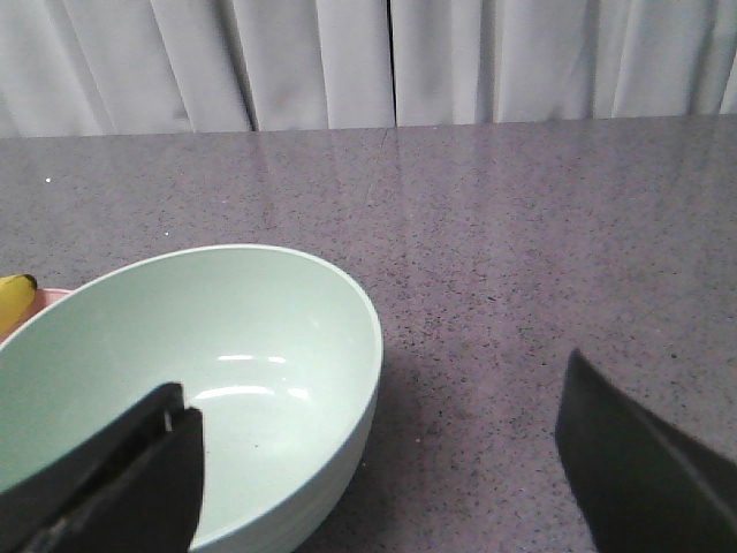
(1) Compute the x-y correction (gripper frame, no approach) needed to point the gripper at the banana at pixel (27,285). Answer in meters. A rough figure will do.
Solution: left: 0.26 meters and down: 0.10 meters
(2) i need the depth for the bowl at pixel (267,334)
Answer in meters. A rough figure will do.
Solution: 0.36 meters
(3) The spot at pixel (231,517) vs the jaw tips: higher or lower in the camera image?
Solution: lower
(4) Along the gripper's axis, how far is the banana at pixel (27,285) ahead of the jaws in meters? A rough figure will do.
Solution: 0.31 meters
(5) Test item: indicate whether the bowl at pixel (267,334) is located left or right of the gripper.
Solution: left
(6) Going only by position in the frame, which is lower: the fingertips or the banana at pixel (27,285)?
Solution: the fingertips
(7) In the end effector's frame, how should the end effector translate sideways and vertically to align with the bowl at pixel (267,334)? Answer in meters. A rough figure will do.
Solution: left: 0.07 meters and down: 0.10 meters
